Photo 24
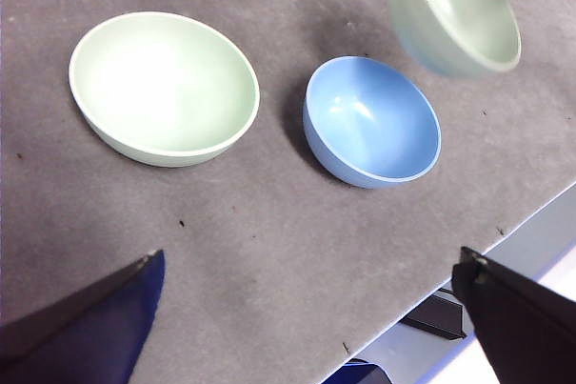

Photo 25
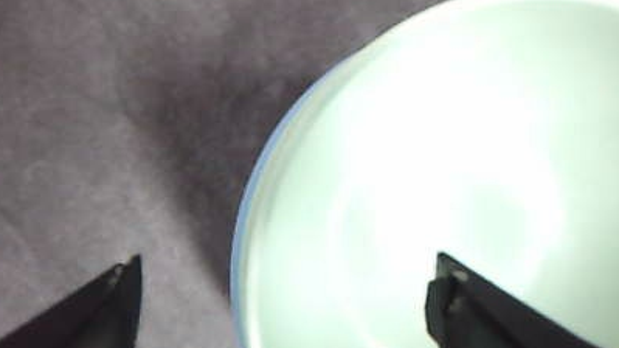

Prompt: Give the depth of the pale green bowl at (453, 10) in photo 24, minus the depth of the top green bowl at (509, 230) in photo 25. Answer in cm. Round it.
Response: 18

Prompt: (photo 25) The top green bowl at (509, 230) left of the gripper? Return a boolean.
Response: False

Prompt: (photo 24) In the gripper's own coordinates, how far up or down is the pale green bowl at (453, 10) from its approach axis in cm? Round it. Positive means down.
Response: -7

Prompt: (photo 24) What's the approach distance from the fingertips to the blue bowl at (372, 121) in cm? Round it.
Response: 33

